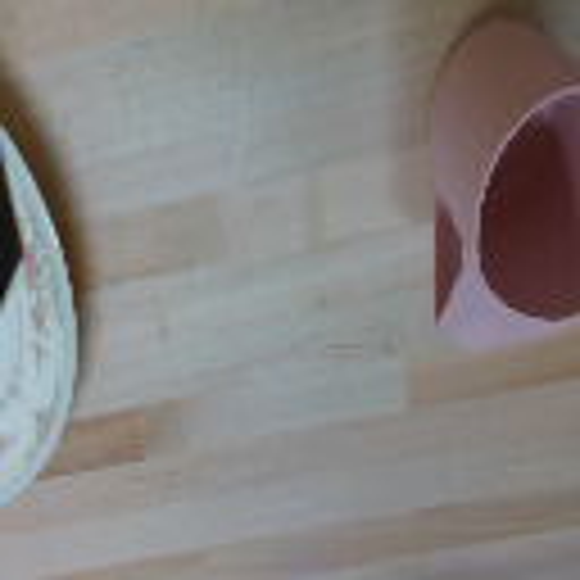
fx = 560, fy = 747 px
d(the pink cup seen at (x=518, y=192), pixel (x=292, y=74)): 14 centimeters
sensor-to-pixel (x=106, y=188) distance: 34 centimeters
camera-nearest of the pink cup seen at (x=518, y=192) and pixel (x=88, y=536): the pink cup seen at (x=518, y=192)
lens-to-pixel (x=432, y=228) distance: 35 centimeters
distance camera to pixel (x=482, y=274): 27 centimeters
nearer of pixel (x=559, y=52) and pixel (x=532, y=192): pixel (x=559, y=52)
